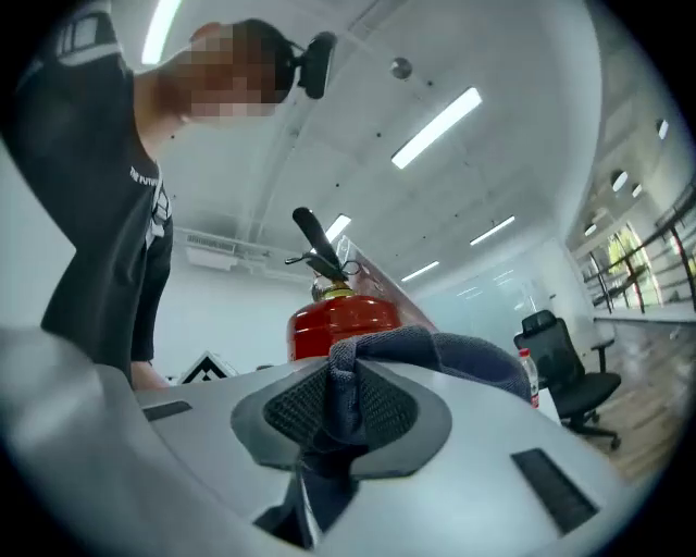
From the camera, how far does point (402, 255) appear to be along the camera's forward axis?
504.1cm

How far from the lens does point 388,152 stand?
2181mm

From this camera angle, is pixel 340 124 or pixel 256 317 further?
pixel 256 317

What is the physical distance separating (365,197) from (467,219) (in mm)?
2851

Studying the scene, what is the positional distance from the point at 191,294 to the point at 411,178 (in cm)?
472.2

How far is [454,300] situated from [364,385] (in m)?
5.33

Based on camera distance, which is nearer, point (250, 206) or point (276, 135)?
point (276, 135)

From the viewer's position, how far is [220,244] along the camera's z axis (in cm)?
260.5

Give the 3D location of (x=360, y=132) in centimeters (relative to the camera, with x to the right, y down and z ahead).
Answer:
(21.7, -203.2, 186.3)

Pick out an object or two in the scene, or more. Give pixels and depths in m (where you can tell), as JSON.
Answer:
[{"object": "extinguisher", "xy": [332, 316], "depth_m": 0.145}, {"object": "cloth", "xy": [435, 354]}]

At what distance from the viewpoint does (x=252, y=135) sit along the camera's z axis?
5.058ft

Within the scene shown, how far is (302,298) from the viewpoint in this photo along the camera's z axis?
12.974 ft

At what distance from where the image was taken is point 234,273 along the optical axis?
10.457 ft

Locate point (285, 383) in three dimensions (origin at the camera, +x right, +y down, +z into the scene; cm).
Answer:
(-2.9, 5.2, 7.0)

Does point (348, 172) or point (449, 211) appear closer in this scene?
point (348, 172)

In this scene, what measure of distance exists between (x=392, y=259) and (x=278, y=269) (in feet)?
11.35

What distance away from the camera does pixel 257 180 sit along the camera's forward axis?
2.10m

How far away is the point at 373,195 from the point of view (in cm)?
292.6
